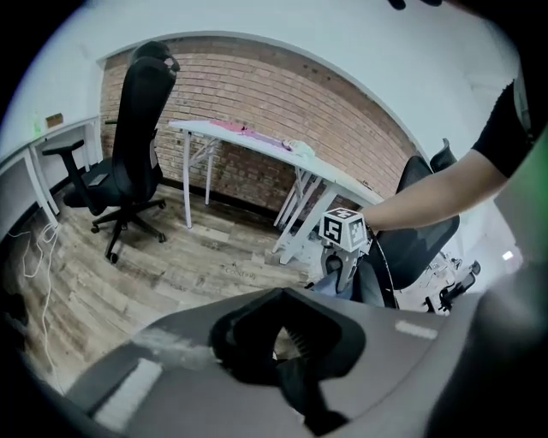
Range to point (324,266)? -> 33.4 cm
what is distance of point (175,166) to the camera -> 100.0 cm
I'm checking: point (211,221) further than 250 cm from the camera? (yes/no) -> No
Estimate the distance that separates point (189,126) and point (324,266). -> 74.8 cm
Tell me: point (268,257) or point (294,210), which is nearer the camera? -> Point (268,257)
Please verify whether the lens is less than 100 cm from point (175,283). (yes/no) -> Yes
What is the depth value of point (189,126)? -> 40.7 cm
